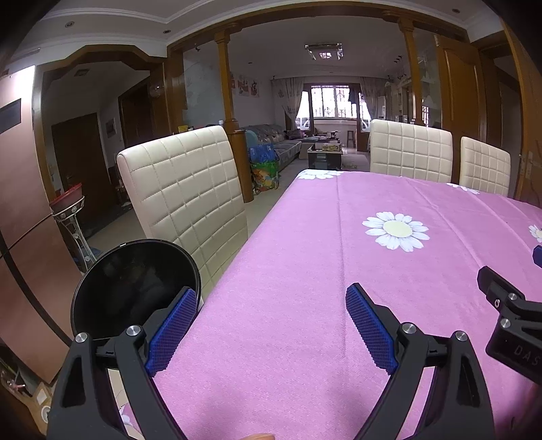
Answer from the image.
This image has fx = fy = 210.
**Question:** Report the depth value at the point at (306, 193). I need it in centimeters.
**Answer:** approx. 52 cm

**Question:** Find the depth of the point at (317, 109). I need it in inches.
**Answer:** approx. 199 in

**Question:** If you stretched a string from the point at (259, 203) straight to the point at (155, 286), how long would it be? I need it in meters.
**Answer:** approx. 2.20 m

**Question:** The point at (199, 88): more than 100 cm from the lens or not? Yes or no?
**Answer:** yes

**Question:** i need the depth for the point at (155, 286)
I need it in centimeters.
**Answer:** approx. 33 cm

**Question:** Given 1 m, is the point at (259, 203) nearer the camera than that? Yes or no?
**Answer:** no

